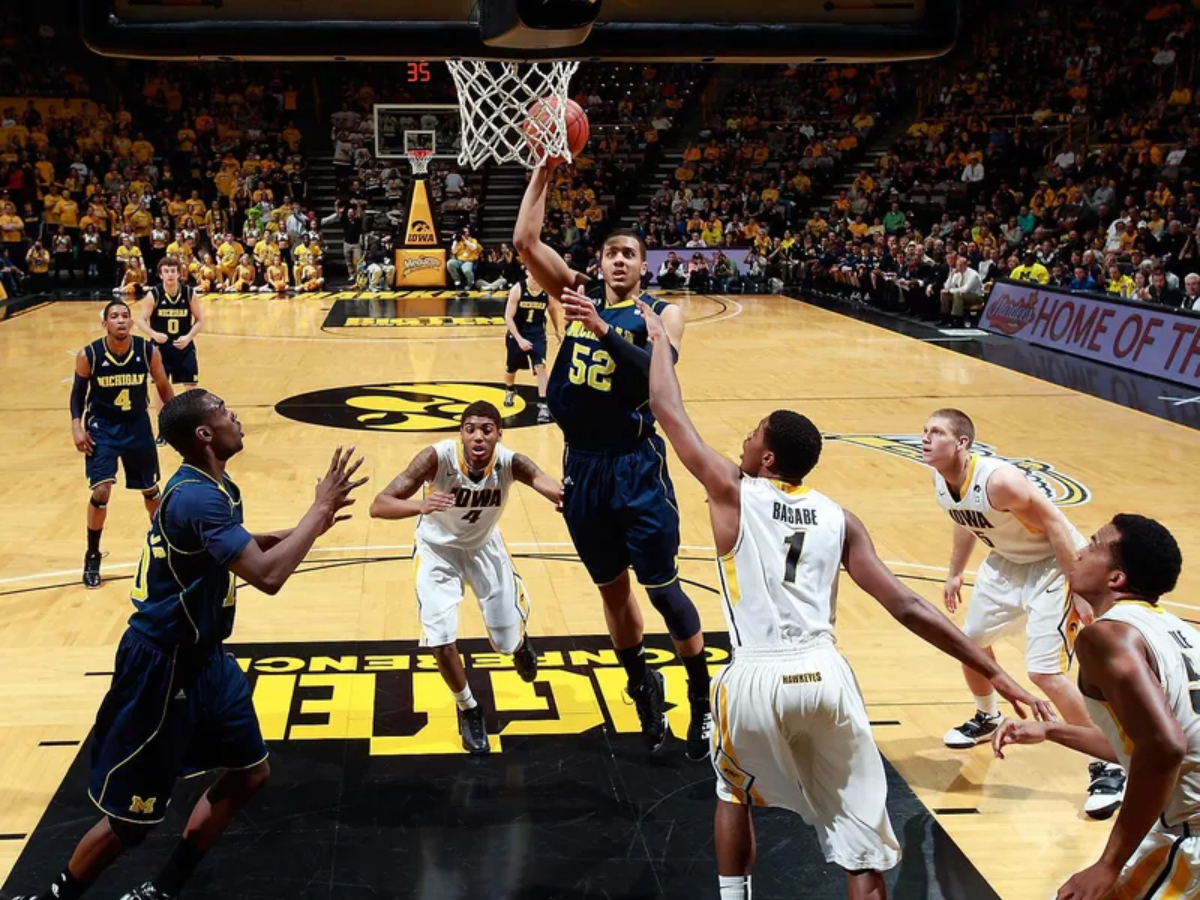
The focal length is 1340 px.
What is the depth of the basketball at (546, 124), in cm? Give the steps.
Opposite edges: (524, 128), (590, 128)
Actual size ≈ 31.7 cm
Size in the image = 590 - 524 = 66 px
Distance from the camera = focal length * actual size / size in the image = 1340 * 31.7 / 66 = 643.6 cm
